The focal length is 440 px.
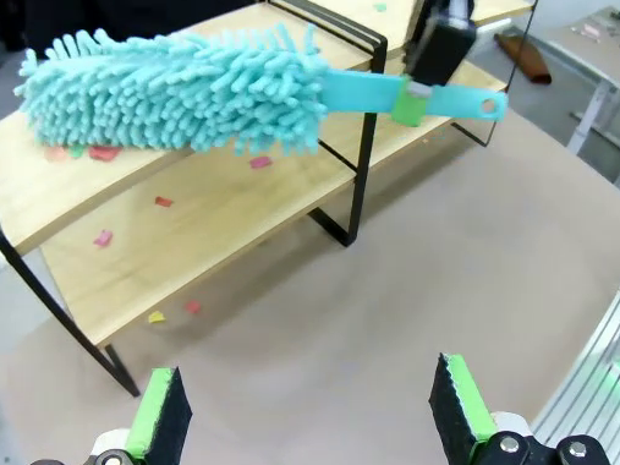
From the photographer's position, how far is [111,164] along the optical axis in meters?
0.343

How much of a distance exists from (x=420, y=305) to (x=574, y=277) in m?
0.310

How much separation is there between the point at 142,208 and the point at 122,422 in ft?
0.956

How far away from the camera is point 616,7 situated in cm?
211.6

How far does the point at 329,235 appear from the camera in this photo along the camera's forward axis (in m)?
0.731

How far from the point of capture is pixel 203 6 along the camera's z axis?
0.815 meters

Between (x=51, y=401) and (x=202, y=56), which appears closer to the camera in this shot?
(x=202, y=56)

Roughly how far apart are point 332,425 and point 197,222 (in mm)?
313

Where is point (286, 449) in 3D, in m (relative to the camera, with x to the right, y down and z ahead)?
(-0.030, 0.276, 0.519)

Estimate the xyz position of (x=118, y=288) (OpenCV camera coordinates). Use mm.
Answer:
(-220, 62, 473)

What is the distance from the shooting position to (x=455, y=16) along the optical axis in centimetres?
23.7

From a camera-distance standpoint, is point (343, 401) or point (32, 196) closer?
point (32, 196)

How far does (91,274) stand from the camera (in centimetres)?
48.3

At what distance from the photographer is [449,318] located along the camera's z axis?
64.2 centimetres

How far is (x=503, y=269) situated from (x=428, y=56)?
21.06 inches

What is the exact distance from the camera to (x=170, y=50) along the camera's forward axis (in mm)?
317

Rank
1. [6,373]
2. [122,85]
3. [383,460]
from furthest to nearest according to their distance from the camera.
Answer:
[6,373] → [383,460] → [122,85]

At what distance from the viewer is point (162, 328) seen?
0.618 meters

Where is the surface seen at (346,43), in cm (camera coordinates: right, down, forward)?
(4.0, -20.8, 45.8)

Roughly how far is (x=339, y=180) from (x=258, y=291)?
21.1 centimetres

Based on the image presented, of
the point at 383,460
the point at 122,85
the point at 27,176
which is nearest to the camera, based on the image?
the point at 122,85

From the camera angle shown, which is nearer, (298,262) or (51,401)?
(51,401)

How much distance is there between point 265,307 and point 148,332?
180 millimetres
